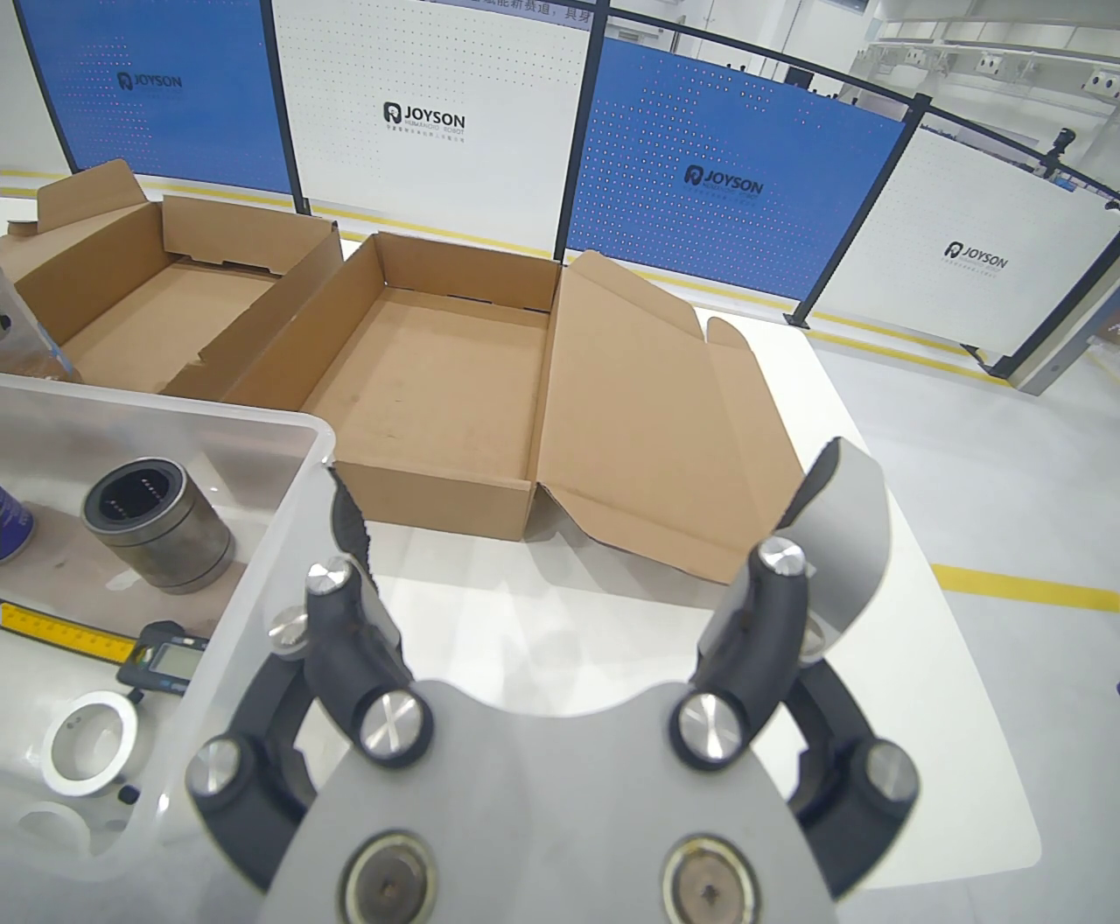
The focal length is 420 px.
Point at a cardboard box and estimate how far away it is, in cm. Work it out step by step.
Pixel: (468, 376)
Opposite edges: (218, 338), (789, 440)
Size in the image = sqrt((789 - 218)^2 + (440 - 338)^2) = 580 px
True size: about 52.3 cm
Depth = focal length * true size / size in the image = 420 * 52.3 / 580 = 37.9 cm
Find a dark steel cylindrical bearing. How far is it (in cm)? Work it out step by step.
Pixel: (145, 508)
Opposite edges: (110, 473), (216, 578)
Size in the image = sqrt((216 - 110)^2 + (578 - 473)^2) = 149 px
True size: about 8.4 cm
Depth = focal length * true size / size in the image = 420 * 8.4 / 149 = 23.7 cm
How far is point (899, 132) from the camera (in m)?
1.737
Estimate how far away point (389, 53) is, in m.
1.780
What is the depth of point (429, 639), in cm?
25.5
